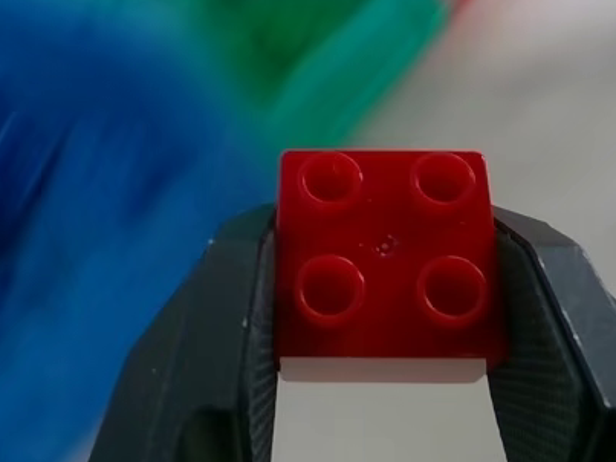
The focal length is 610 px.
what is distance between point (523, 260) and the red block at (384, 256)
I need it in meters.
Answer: 0.020 m
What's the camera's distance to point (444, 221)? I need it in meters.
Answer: 0.090 m
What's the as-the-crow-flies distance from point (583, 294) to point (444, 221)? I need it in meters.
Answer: 0.025 m
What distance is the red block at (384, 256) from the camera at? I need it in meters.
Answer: 0.089 m
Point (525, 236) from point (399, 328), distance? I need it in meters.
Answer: 0.021 m
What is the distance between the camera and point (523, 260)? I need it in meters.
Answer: 0.077 m
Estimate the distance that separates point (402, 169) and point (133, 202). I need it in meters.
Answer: 0.106 m
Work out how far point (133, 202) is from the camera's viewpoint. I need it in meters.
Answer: 0.178 m
